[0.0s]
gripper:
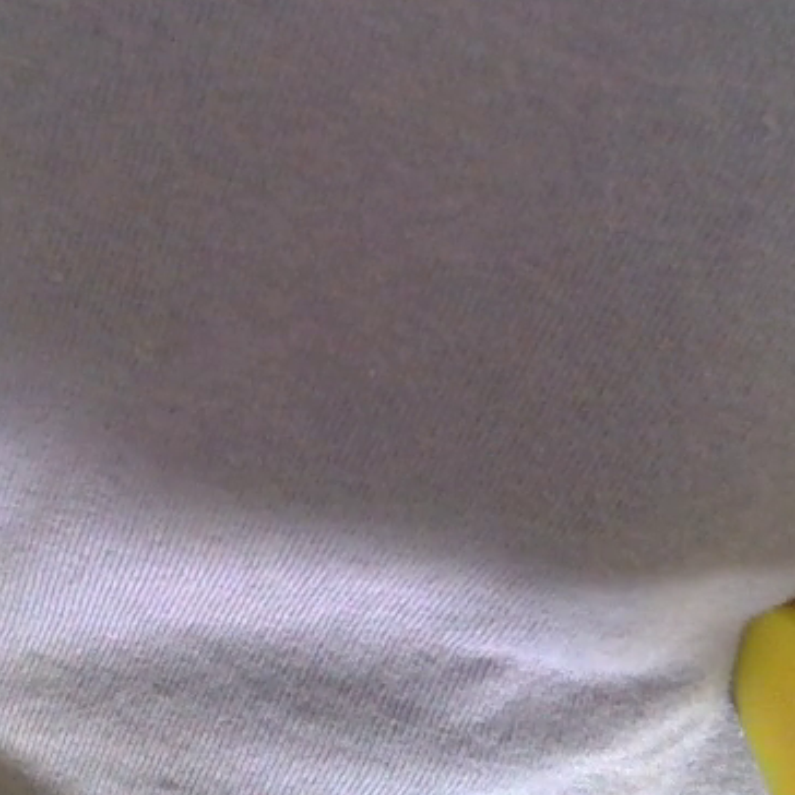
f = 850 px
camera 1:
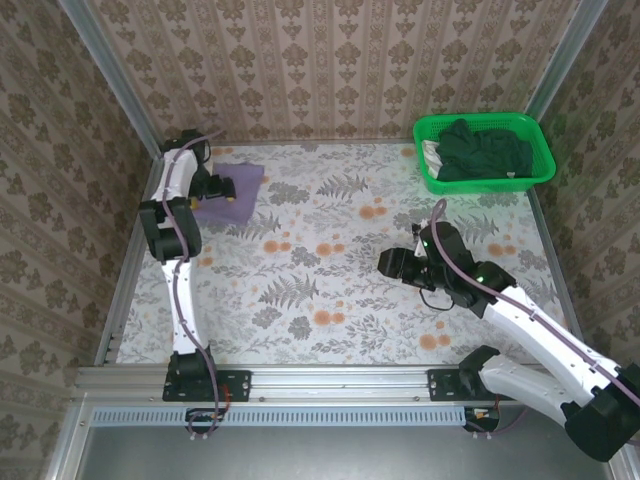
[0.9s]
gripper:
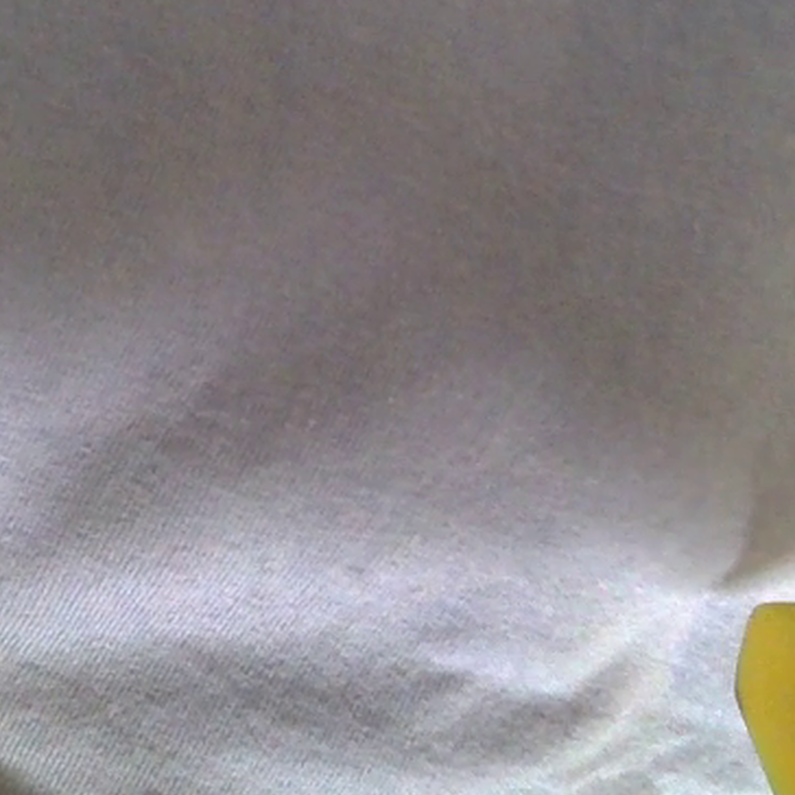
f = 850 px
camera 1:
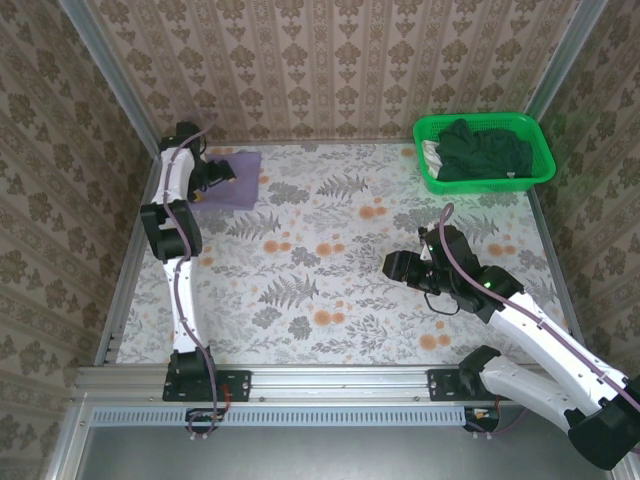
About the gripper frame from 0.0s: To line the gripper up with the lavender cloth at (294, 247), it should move 2 mm to the left and 43 mm up.
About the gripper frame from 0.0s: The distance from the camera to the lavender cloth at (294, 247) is 83 mm.
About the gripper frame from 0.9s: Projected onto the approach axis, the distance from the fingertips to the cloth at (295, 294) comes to 20 mm.
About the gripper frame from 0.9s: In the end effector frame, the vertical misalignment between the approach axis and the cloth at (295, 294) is 34 mm up.
